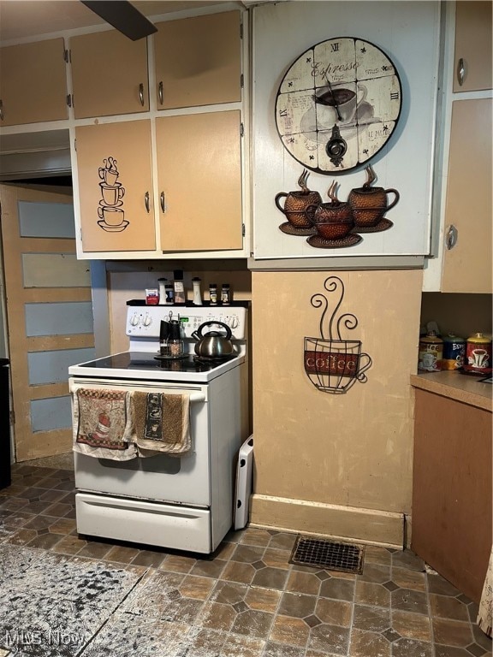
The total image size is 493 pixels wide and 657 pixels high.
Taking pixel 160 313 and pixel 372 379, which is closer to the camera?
pixel 372 379

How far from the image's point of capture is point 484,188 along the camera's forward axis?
1.90 metres

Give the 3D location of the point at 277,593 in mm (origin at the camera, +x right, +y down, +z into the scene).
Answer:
(130, 1099, 1866)

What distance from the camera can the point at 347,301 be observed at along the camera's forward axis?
2156 millimetres

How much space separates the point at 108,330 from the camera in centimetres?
298

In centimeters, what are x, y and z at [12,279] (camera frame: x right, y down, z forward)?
(-162, -34, 312)

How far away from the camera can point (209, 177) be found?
7.48 feet

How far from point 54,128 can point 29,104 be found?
0.20 m

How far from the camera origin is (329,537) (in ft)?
7.41

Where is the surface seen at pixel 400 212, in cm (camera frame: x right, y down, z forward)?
(69, -52, 201)

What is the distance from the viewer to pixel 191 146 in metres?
2.29

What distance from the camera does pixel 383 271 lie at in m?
2.09

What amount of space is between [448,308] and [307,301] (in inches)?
30.1

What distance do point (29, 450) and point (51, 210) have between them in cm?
174

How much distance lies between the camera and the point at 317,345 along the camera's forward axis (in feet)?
7.27

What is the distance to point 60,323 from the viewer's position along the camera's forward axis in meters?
3.30

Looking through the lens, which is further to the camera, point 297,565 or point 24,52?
point 24,52

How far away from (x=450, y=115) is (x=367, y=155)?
37cm

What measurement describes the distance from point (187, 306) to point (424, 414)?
4.54ft

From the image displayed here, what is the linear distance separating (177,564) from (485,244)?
77.6 inches

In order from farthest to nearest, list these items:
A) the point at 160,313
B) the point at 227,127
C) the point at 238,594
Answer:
the point at 160,313 > the point at 227,127 > the point at 238,594

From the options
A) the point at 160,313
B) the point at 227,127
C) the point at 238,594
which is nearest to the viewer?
the point at 238,594
